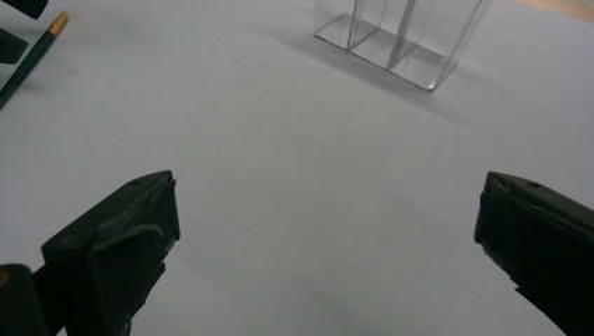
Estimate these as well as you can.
- depth reading for the spot at 325,235: 17.6 cm.
- camera range to the spot at 437,45: 22.5 cm.
- the spot at 565,105 range from camera: 25.1 cm.
- the spot at 157,86 depth estimate: 24.6 cm.
- extra depth of the spot at 523,153 over the spot at 451,289: 5.7 cm.
- distance from camera to the spot at 53,132: 21.5 cm.
